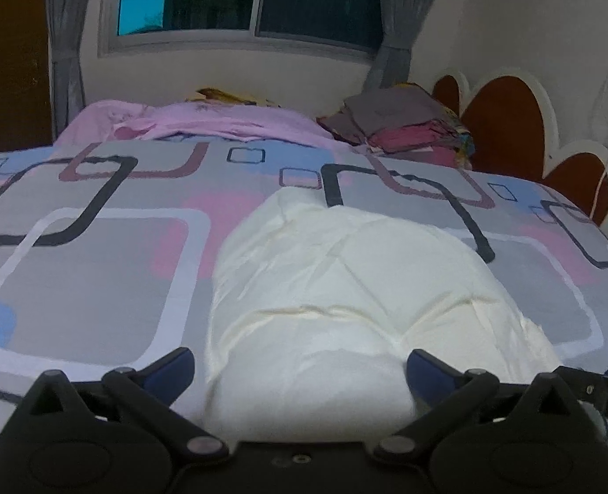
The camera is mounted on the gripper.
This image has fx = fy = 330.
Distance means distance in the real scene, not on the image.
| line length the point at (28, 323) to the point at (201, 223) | 228 mm |
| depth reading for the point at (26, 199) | 363 mm |
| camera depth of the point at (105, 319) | 246 mm |
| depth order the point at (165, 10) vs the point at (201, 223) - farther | the point at (165, 10) |
